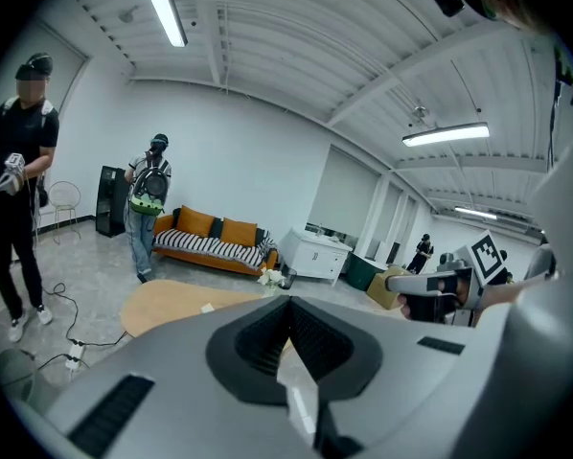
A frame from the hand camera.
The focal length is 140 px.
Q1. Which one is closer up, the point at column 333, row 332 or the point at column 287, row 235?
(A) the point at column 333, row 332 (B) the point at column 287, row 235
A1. (A)

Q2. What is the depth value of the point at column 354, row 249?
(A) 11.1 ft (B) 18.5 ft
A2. (A)

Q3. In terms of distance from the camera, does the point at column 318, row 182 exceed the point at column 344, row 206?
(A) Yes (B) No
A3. (B)

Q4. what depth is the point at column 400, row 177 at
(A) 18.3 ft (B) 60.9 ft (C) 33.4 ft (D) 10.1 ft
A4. (D)

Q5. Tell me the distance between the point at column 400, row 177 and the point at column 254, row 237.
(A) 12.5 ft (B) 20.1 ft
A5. (A)

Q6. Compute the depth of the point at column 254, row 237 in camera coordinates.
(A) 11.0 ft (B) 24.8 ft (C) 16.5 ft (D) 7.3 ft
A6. (D)

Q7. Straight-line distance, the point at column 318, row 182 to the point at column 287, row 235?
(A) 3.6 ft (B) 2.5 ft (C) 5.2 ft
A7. (A)

